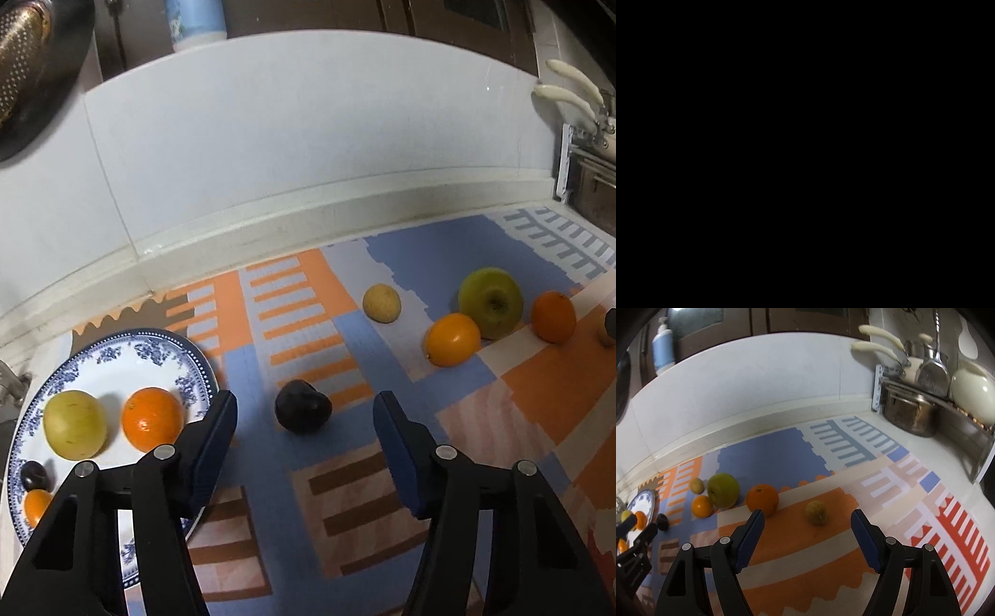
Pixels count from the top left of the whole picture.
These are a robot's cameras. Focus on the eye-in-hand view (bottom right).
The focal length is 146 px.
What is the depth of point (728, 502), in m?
0.164
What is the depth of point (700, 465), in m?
0.258
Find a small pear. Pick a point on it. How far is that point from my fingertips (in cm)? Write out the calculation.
Where the fingertips would meet: pixel (808, 511), depth ≈ 12.9 cm
Small pear: pixel (816, 512), depth ≈ 15.0 cm
Forward = object depth - fingertip depth = 15.0 - 12.9 = 2.1 cm
Right of the fingertips ≈ 0.9 cm
Down from the fingertips ≈ 0.7 cm
Total distance = sqrt(forward^2 + right^2 + down^2) = sqrt(2.1^2 + 0.9^2 + 0.7^2) = 2.4 cm
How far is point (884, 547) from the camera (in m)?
0.066
